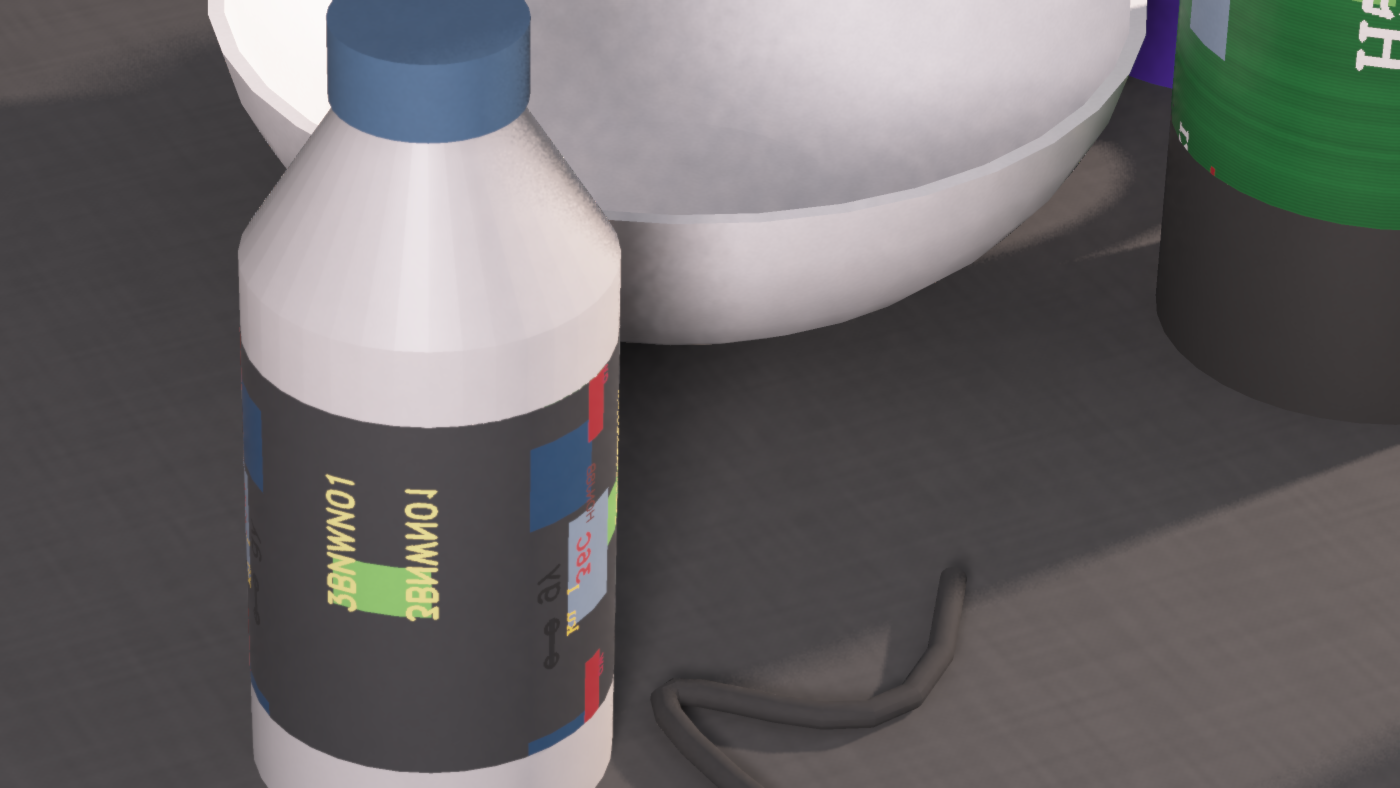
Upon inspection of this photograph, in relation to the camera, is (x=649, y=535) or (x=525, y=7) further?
(x=649, y=535)

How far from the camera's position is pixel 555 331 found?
0.746 m

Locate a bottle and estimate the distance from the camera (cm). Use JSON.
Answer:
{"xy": [430, 424], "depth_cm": 74.6}

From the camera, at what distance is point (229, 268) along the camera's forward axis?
3.066 ft

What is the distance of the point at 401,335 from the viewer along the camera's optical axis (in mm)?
739

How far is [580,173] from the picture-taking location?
0.959 metres

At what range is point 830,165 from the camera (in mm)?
963

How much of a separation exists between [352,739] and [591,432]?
2.45 inches

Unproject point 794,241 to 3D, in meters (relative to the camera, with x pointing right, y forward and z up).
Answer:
(0.016, 0.856, 0.026)

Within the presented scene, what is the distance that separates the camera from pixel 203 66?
99.9 centimetres

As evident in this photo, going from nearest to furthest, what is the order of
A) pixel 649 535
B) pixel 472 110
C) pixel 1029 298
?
pixel 472 110 < pixel 649 535 < pixel 1029 298

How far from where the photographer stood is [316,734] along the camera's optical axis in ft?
2.567

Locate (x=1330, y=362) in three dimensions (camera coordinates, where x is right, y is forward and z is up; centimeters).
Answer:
(11.1, 89.3, 0.6)

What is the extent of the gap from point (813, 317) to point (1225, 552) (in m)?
0.083

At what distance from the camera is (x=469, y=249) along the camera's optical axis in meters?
0.740

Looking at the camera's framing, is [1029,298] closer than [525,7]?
No

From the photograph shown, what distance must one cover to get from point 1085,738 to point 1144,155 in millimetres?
192

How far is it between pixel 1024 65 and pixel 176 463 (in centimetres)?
18.6
